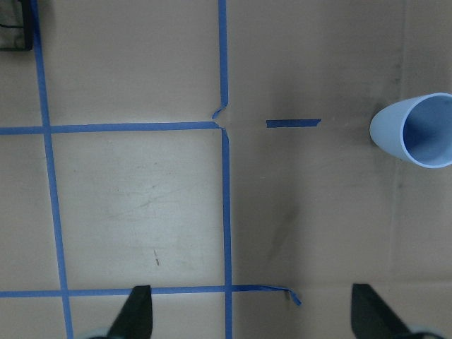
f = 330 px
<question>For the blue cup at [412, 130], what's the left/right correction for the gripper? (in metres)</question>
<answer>0.234 metres right.</answer>
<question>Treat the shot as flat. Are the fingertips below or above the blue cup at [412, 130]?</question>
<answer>In the shot, the fingertips are below the blue cup at [412, 130].</answer>
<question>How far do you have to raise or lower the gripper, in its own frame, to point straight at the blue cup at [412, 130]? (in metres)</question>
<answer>Go 0.082 metres up.</answer>
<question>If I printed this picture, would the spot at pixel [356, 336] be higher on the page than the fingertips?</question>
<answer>No.</answer>
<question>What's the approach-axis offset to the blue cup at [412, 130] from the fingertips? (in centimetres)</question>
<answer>Something like 28.5 centimetres.</answer>
